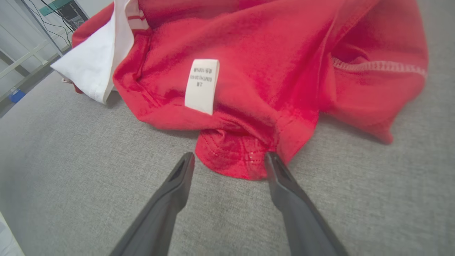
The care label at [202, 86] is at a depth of 11 cm.
